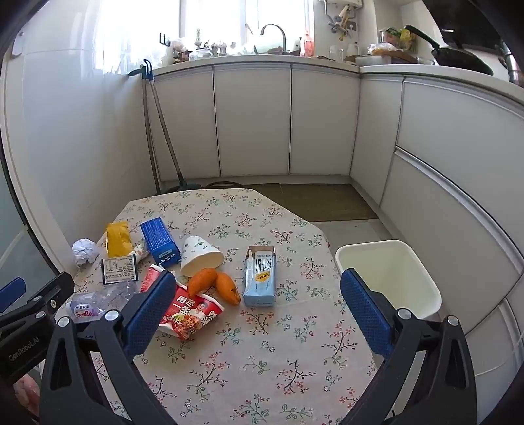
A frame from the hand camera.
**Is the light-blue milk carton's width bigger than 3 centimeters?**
yes

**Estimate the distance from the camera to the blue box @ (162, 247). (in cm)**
38.0 centimeters

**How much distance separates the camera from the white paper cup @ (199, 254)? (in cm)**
36.1 centimeters

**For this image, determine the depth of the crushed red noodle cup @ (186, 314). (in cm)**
27.1 centimeters

